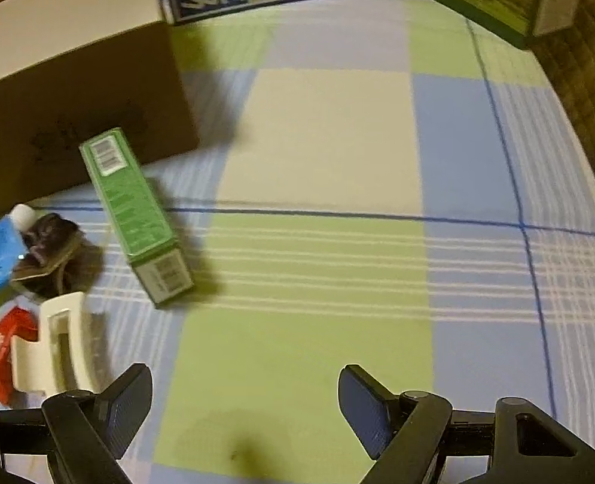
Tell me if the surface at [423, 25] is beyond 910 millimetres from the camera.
Nope.
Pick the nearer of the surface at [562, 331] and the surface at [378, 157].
The surface at [562, 331].
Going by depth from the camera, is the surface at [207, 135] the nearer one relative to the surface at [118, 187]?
Nope.
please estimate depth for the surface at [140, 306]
271 millimetres.
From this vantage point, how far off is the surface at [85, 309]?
249 millimetres.
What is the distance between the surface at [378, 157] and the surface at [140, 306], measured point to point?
203 millimetres.
